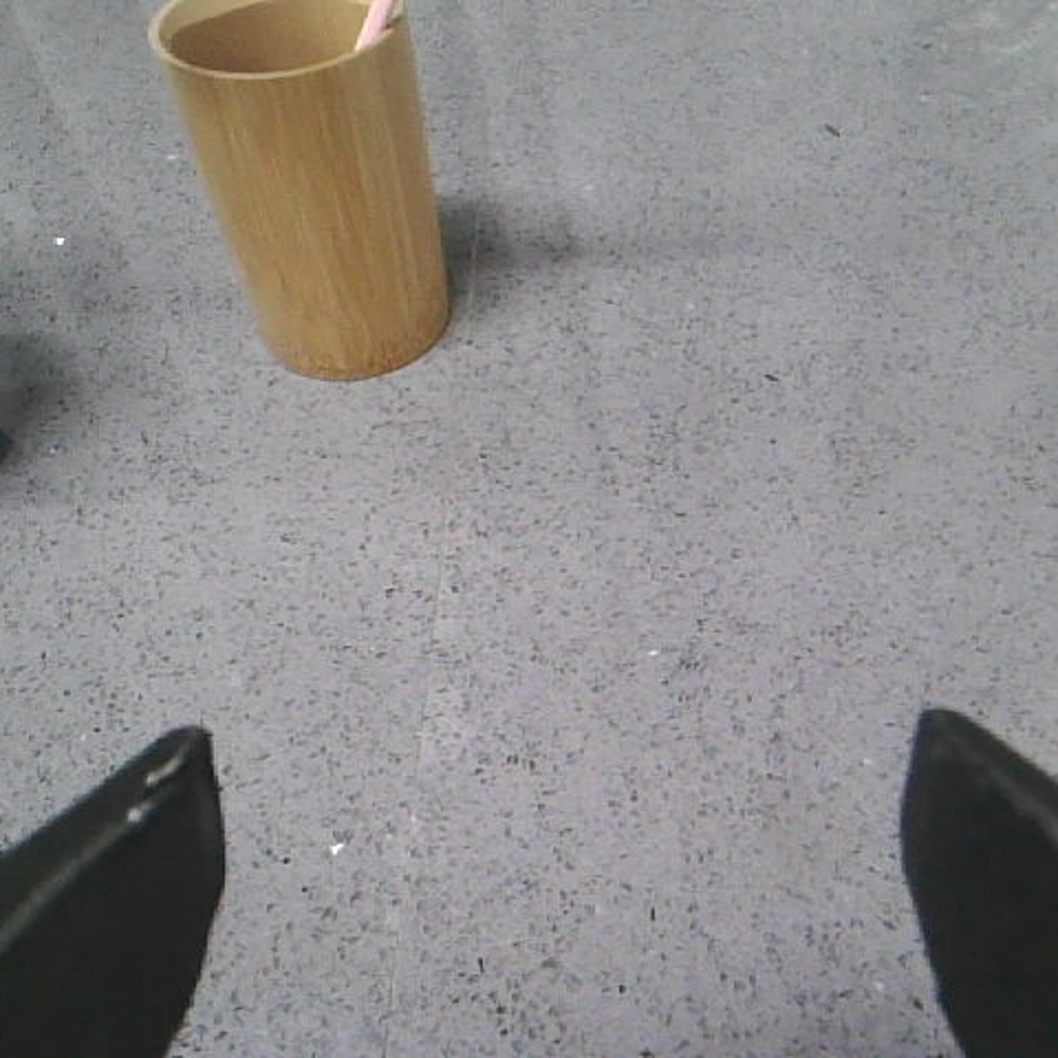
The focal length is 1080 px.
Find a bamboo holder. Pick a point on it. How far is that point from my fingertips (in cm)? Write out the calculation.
Where the fingertips would meet: pixel (587, 801), depth: about 11.7 cm
Bamboo holder: pixel (305, 122), depth: about 34.4 cm
Ahead = object depth - fingertip depth = 34.4 - 11.7 = 22.7 cm
Right of the fingertips: about -8.3 cm
Down from the fingertips: about -15.2 cm
Straight-line distance = sqrt(ahead^2 + right^2 + down^2) = sqrt(22.7^2 + (-8.3)^2 + (-15.2)^2) = 28.6 cm
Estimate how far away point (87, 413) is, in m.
0.43
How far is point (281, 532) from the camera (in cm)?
38.6
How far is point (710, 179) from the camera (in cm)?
51.1
